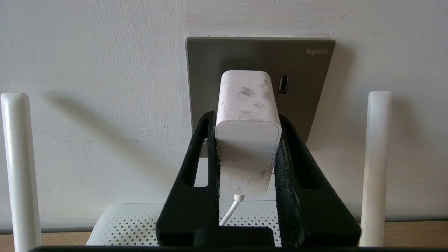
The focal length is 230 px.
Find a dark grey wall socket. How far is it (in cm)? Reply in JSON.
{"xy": [305, 69], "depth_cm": 14.3}
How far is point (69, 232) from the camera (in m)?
0.223
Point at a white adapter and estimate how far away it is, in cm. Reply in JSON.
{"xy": [246, 104], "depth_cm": 10.8}
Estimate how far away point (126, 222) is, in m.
0.196
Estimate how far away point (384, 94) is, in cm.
14.9
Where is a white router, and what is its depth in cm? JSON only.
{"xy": [122, 224], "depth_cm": 19.5}
